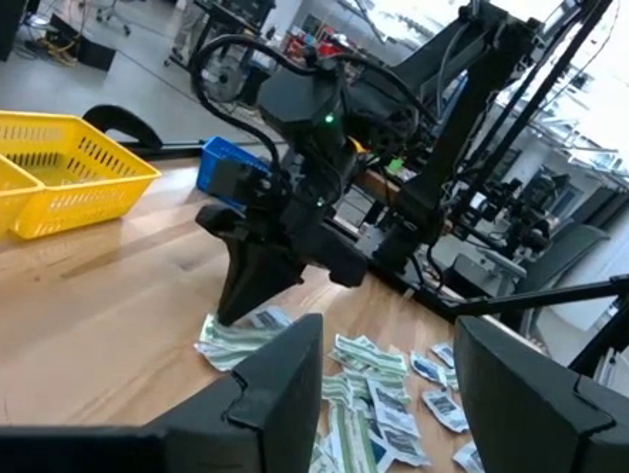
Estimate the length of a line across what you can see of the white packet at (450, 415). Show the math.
True span ≈ 5.5 cm
Edges: (428, 391), (464, 431)
Span in pixels = √((464 - 428)² + (431 - 391)²) = 54 px
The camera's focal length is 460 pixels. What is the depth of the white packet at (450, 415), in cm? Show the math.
Depth = focal length · true span / span in pixels = 460 · 5.5 / 54 = 46.9 cm
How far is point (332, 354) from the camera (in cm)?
46.9
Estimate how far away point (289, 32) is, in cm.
405.3
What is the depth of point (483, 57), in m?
0.578
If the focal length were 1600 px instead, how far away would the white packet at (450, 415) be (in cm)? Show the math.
Depth = focal length · true span / span in pixels = 1600 · 5.5 / 54 = 163.0 cm
